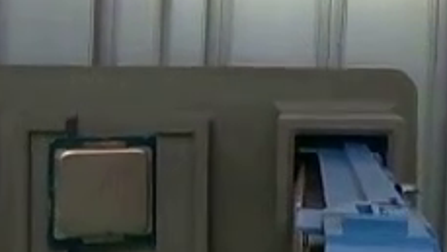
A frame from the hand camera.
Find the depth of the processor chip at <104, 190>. 25.7 centimetres
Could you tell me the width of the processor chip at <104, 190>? 3.2 centimetres
